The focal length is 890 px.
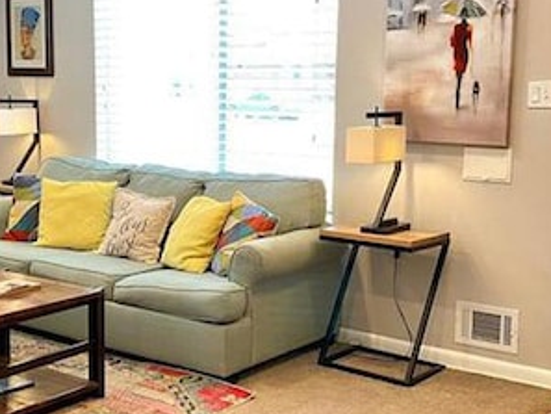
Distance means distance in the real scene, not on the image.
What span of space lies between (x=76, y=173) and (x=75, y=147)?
22.4 inches

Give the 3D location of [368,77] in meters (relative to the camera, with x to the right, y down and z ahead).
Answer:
(0.45, -0.63, 4.40)

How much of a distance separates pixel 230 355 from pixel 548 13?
2.00m

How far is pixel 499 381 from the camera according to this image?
13.4 ft

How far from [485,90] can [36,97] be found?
312 cm

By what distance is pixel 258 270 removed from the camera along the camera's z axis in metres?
3.93

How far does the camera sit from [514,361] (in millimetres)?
4100

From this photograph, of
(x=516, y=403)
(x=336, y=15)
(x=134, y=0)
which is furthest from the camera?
(x=134, y=0)

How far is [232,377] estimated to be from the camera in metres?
3.97

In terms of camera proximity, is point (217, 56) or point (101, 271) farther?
point (217, 56)

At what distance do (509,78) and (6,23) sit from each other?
352cm

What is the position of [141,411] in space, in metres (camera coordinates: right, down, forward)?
(-0.54, 0.82, 3.54)

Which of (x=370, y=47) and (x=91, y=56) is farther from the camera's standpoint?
(x=91, y=56)

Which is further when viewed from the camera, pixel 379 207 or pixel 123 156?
pixel 123 156

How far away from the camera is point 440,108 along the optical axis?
4.16 metres

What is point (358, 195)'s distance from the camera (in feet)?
14.8

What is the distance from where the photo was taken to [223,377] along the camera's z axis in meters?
3.91

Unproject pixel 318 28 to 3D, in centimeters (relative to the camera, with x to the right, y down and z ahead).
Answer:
(21, -91, 458)

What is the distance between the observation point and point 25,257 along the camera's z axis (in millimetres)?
4499

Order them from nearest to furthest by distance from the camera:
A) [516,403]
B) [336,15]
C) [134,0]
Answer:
[516,403] → [336,15] → [134,0]

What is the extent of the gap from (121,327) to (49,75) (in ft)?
7.45

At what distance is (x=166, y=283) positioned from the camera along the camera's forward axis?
13.2 feet

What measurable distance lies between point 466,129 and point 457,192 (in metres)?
0.30
